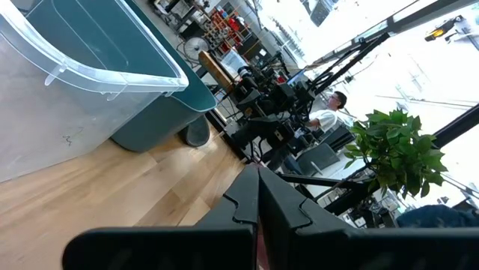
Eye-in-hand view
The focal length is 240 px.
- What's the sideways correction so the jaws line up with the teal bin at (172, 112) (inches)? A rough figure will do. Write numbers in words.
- Left by four inches
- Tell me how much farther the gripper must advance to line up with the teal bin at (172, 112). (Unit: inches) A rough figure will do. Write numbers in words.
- Nine inches
